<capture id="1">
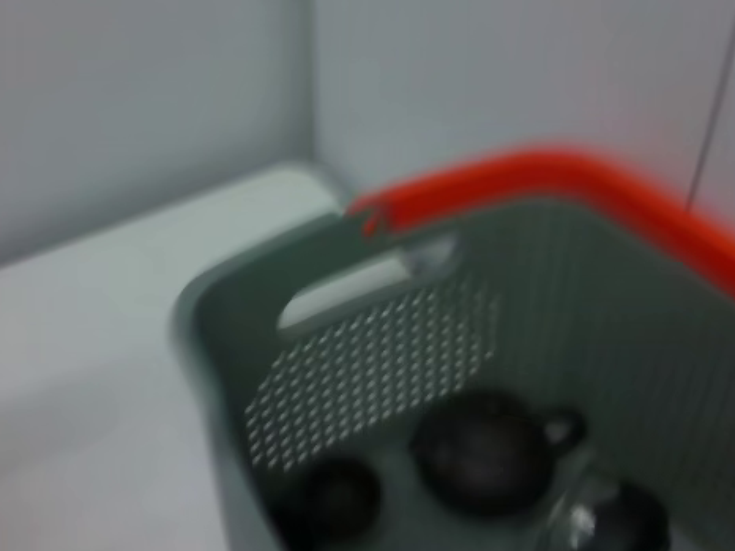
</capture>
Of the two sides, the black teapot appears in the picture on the right.
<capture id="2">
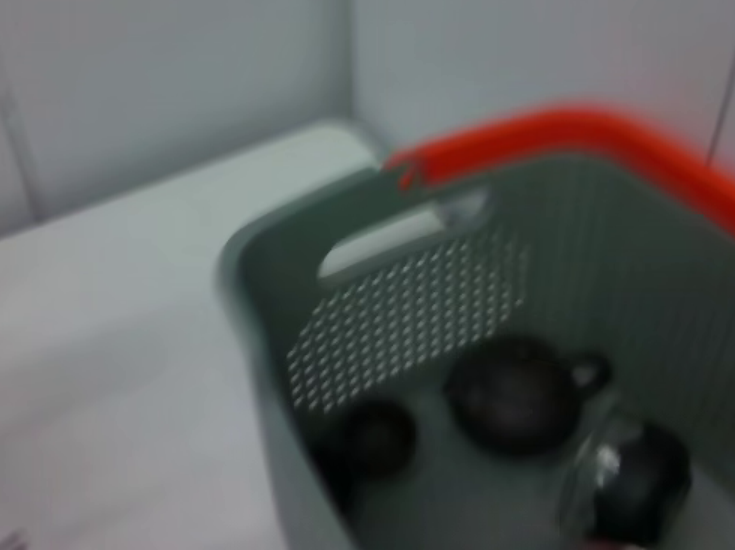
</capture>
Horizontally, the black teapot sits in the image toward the right.
